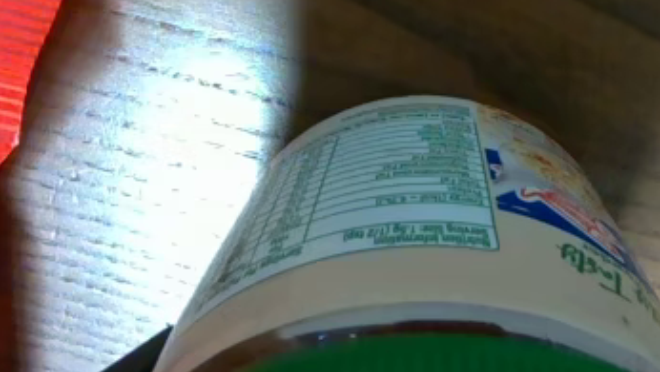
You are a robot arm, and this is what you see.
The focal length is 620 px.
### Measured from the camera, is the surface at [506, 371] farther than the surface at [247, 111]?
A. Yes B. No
B

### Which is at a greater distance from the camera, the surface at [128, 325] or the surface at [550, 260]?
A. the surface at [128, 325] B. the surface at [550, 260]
A

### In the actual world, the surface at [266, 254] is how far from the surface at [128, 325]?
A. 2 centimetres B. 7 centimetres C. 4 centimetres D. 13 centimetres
B

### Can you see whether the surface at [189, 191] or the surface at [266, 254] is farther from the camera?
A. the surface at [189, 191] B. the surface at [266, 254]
A

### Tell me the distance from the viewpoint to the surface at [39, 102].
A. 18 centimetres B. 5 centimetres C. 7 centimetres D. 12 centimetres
D

